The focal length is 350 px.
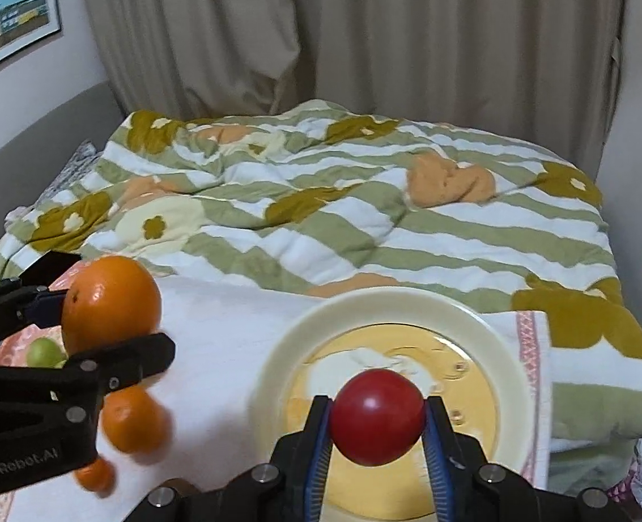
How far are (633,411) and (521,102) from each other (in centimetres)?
115.9

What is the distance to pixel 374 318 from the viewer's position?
0.292 m

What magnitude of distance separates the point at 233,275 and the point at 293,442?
537 millimetres

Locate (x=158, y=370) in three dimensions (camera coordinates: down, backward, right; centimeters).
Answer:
(4.5, -13.8, -7.4)

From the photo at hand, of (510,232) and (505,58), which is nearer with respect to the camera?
(510,232)

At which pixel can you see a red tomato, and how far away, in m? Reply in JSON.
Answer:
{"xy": [377, 417], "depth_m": 0.095}

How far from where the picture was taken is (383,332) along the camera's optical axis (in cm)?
28.7

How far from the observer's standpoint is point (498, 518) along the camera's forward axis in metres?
0.048

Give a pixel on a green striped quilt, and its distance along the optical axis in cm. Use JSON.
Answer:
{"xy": [351, 217], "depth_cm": 67.4}

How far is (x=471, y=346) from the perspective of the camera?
0.255m

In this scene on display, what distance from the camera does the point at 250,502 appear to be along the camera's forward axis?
59 mm

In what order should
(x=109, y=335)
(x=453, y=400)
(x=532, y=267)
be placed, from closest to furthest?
(x=109, y=335), (x=453, y=400), (x=532, y=267)

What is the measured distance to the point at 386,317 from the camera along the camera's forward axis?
290 millimetres

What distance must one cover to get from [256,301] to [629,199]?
3.325 feet

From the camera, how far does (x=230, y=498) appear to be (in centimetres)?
6.0

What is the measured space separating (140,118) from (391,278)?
1.126m

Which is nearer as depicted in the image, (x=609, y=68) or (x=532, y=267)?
(x=532, y=267)

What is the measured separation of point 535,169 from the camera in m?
0.795

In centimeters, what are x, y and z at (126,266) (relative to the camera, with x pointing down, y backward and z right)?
(-0.1, -14.5, -9.1)
